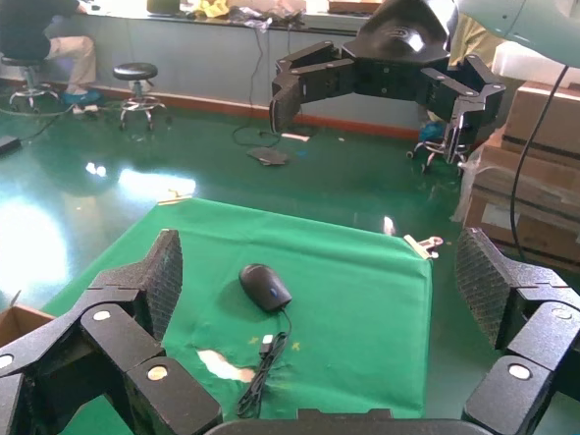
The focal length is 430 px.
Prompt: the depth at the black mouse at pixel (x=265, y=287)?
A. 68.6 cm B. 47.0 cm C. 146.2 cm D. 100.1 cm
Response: A. 68.6 cm

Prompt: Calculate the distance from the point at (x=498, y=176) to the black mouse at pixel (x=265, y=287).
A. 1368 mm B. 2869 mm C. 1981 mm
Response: A. 1368 mm

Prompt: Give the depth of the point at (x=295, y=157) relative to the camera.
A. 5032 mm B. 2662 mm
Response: B. 2662 mm

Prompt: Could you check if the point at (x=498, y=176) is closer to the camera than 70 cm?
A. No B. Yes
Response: A. No

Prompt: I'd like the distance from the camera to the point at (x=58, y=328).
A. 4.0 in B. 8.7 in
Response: A. 4.0 in

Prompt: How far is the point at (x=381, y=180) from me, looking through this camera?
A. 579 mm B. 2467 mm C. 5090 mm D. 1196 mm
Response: B. 2467 mm

